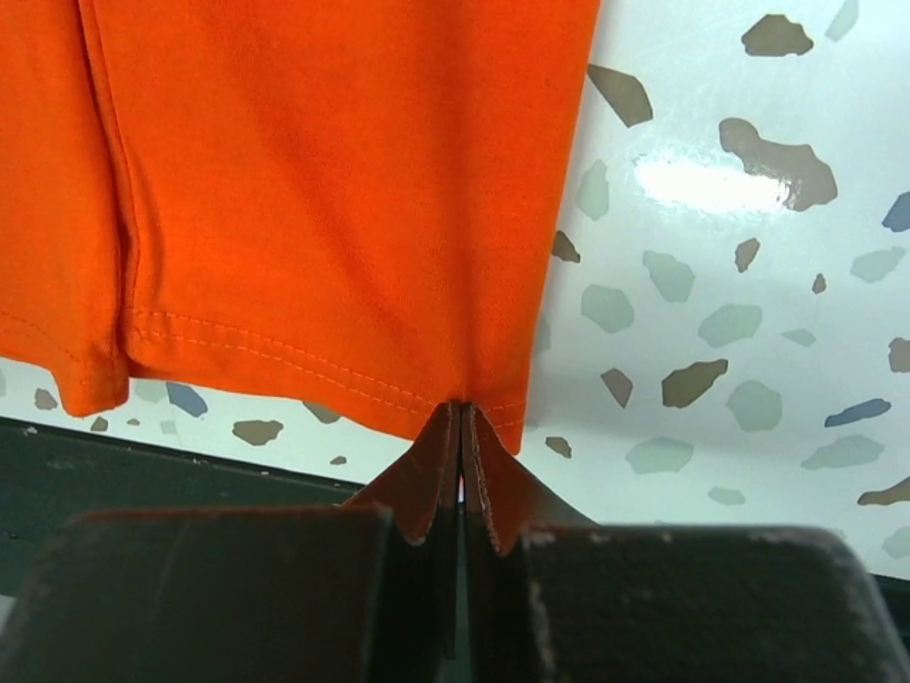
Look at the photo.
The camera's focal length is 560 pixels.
<question>How far must the fingertips go to be at the orange cloth @ column 339, row 170?</question>
<answer>7.0 cm</answer>
